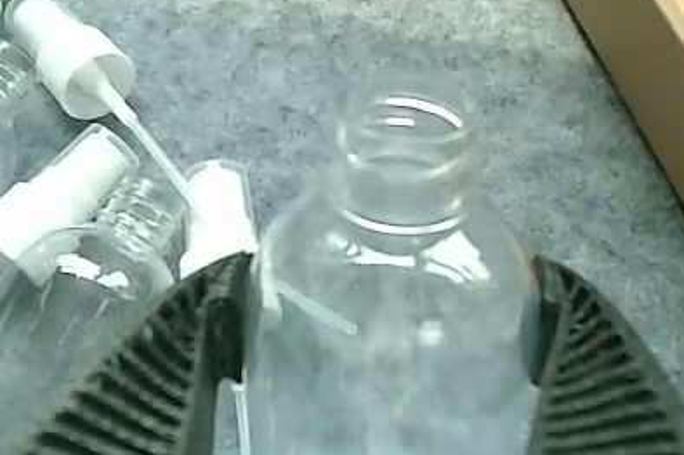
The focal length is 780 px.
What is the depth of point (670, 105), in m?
0.21
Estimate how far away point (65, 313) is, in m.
0.20
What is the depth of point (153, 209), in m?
0.20
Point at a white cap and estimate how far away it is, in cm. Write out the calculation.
Position in the image: (77, 58)
Edges: (40, 77), (91, 26)
Apparent span = sqrt((91 - 40)^2 + (77 - 26)^2) = 72 px
Physical span: about 2.0 cm
Depth = focal length * physical span / apparent span = 780 * 2.0 / 72 = 21.7 cm
